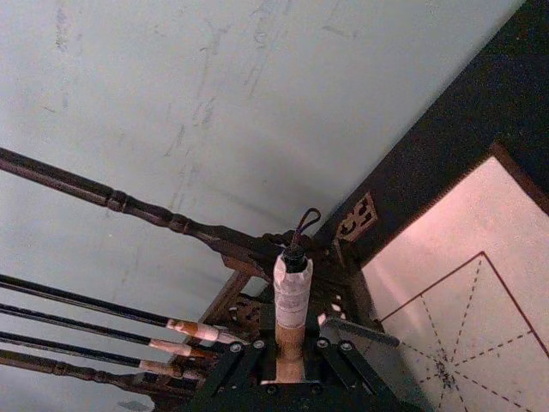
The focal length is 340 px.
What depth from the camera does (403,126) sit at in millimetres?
312

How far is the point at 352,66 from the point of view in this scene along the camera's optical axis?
275mm

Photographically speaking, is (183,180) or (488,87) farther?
(183,180)

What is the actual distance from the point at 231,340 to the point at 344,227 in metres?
0.151

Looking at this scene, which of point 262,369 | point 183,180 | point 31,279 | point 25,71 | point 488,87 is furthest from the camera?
point 31,279

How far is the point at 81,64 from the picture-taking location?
0.870ft

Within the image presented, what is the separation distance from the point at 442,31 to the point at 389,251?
17.6 cm

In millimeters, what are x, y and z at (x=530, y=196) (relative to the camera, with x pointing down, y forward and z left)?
(-5, 185, -143)

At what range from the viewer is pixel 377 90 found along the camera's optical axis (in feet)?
0.949

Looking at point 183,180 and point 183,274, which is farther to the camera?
point 183,274

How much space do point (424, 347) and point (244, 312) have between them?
147 millimetres

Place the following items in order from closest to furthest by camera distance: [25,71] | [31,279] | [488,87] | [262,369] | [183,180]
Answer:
[262,369]
[488,87]
[25,71]
[183,180]
[31,279]

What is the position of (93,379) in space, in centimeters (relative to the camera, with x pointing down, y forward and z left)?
(18.5, 35.6, 19.1)

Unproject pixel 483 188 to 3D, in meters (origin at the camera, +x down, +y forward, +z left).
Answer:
(-0.011, 0.215, -0.135)

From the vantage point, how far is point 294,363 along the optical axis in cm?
15.5

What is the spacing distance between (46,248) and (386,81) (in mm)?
422

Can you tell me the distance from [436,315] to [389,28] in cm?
21.0

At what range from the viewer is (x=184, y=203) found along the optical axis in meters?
0.368

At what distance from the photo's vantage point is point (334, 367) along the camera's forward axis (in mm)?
132

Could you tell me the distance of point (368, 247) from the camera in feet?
0.977

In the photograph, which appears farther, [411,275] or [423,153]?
[423,153]

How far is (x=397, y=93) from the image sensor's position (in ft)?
0.955

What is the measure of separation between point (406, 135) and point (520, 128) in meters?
0.107
